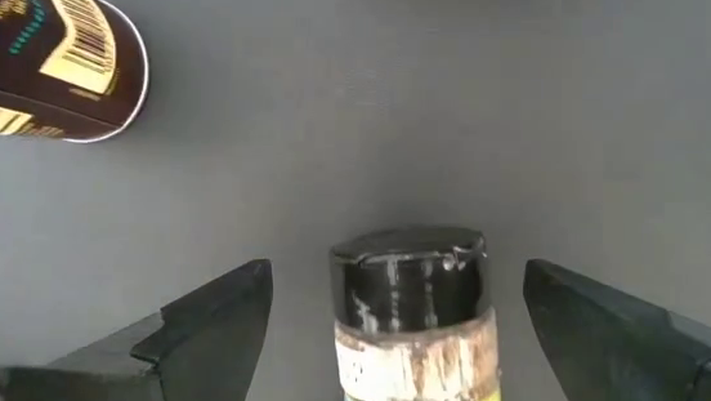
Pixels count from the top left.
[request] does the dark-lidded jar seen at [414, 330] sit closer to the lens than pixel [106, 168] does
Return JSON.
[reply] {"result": true}
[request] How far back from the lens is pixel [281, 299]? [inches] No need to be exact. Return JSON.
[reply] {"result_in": 6}
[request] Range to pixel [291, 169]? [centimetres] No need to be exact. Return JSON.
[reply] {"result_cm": 15}
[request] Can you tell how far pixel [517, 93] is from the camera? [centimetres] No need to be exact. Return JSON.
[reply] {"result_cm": 14}
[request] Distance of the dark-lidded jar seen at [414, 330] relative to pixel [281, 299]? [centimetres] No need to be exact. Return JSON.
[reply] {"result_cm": 6}
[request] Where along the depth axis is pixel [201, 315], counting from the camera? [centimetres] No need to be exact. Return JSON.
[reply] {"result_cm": 7}
